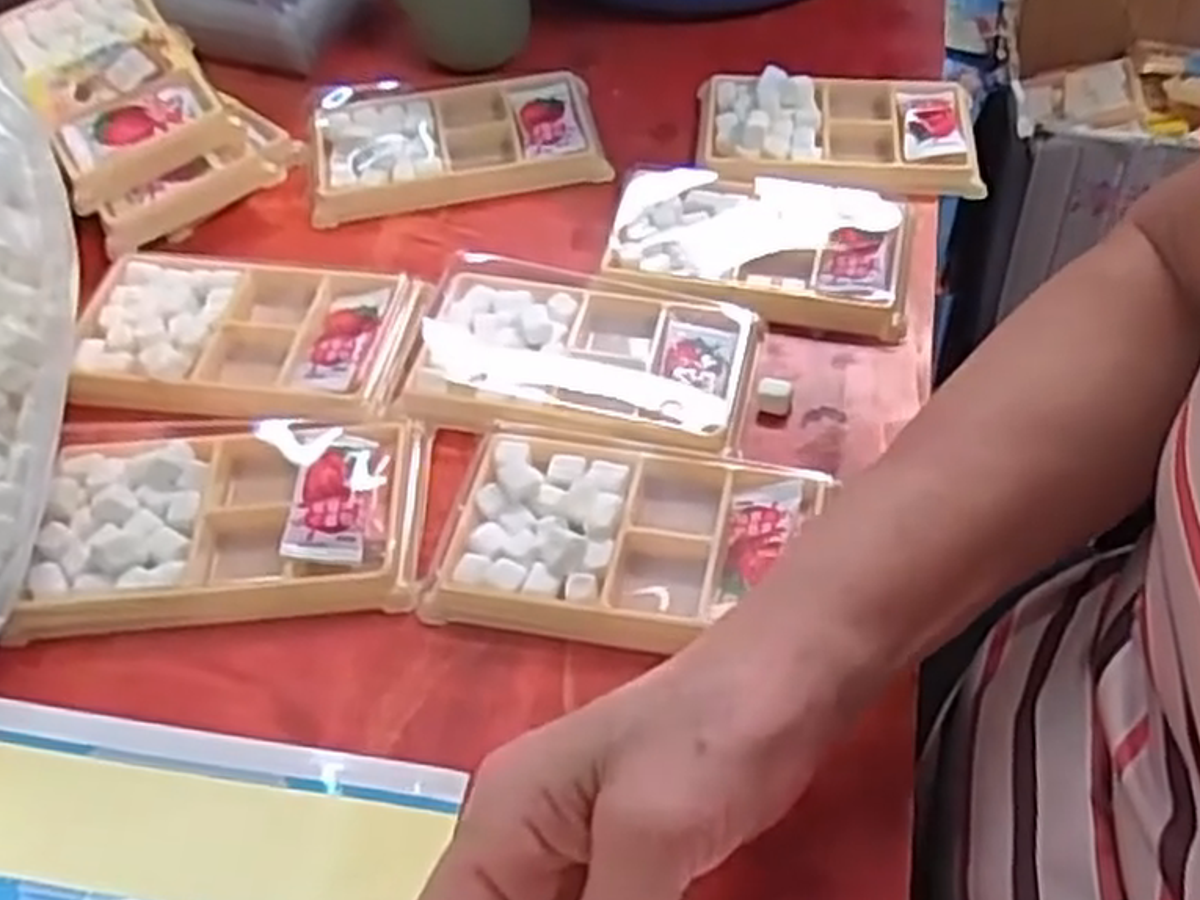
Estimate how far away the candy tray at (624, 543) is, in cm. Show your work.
Edges: (472, 465), (817, 514)
Physical size ≈ 12.4 cm
Apparent size = √((817 - 472)² + (514 - 465)²) = 348 px
Focal length ≈ 1140 px
Depth = focal length × physical size / apparent size = 1140 × 12.4 / 348 = 40.6 cm
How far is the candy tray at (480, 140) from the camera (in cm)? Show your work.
Edges: (310, 165), (595, 121)
Physical size ≈ 13.9 cm
Apparent size = √((595 - 310)² + (165 - 121)²) = 288 px
Depth = focal length × physical size / apparent size = 1140 × 13.9 / 288 = 55.0 cm
